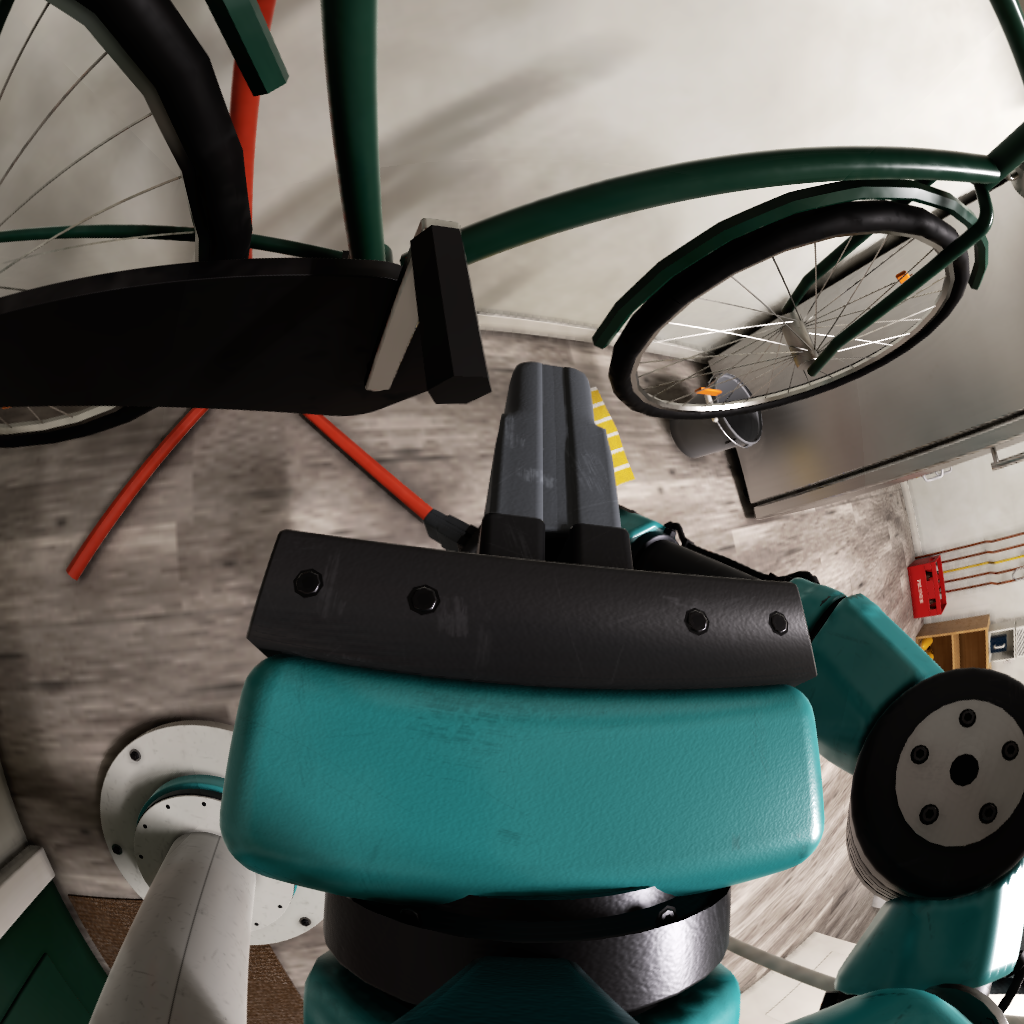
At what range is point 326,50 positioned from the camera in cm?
13.4

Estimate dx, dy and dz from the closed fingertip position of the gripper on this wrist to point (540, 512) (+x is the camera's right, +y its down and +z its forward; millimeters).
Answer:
(-3, 28, -45)

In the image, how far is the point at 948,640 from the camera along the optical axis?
226.3cm

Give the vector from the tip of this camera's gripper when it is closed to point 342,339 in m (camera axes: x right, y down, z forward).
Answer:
(-0.135, -0.101, 0.175)

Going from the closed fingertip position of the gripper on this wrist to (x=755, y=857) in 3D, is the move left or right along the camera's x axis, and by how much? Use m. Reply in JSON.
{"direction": "right", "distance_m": 0.027}

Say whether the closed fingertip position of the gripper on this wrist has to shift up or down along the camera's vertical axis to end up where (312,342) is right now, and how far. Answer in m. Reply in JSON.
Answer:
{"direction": "up", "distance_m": 0.098}

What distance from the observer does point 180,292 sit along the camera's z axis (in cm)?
19.7

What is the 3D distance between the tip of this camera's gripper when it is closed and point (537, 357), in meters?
1.184

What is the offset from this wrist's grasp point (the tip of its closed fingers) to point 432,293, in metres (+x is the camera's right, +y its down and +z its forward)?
(-0.044, -0.071, 0.056)

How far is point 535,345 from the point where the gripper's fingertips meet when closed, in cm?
120.6

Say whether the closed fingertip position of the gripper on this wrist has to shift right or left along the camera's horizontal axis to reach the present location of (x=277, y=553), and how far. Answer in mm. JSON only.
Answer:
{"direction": "left", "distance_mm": 45}

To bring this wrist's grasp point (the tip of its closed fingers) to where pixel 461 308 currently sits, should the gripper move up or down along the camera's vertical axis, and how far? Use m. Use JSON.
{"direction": "up", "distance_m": 0.062}

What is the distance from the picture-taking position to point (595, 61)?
0.426 metres

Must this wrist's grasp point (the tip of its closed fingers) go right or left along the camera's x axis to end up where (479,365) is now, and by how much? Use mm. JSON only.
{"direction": "left", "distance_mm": 22}

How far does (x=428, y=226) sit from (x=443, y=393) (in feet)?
0.305

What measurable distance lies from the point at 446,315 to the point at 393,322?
0.104m

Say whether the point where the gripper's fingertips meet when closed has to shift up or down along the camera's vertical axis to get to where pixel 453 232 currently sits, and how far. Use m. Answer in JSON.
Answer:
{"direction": "up", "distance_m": 0.112}

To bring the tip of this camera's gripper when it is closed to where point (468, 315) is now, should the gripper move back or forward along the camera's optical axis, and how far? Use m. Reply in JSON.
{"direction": "forward", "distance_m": 0.056}

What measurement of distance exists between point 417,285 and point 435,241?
25mm

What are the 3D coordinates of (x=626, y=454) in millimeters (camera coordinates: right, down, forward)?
(339, -170, 1295)
